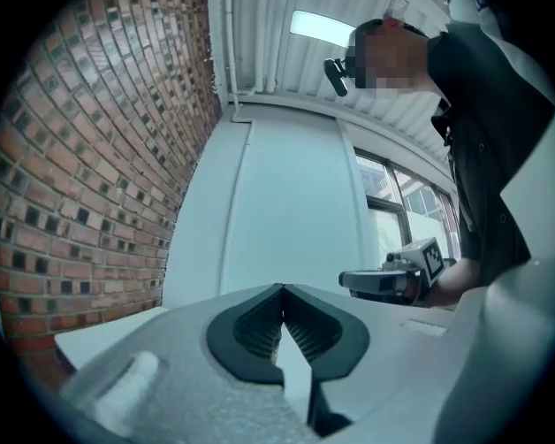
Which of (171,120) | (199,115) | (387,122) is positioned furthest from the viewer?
(387,122)

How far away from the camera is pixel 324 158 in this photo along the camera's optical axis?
107.0 centimetres

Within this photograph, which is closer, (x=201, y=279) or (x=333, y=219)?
(x=201, y=279)

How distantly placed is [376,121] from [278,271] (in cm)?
226.0

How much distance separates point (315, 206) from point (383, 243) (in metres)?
1.097

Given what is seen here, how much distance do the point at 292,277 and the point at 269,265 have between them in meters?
0.153

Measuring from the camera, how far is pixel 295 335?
8.5 centimetres

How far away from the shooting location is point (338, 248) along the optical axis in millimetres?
839

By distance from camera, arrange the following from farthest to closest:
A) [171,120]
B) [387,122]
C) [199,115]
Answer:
[387,122] → [199,115] → [171,120]

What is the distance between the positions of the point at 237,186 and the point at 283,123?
0.881m

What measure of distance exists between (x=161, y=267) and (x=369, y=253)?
1.380m

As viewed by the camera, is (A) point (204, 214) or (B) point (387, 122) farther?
(B) point (387, 122)

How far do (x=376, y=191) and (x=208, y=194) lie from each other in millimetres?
1939

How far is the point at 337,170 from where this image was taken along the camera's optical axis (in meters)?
1.046

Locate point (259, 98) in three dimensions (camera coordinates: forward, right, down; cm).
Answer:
(116.8, -21.4, -138.2)

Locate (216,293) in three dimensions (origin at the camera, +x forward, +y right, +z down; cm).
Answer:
(67.8, -35.2, 40.7)

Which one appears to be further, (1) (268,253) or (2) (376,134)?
(2) (376,134)

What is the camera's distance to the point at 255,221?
83.6 cm

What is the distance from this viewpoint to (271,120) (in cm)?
117.5

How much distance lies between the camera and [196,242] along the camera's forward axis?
0.760m

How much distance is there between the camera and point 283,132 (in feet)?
3.693

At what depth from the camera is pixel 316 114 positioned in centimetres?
132.9

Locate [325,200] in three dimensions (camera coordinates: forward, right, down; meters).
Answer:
(0.939, 0.354, -0.159)
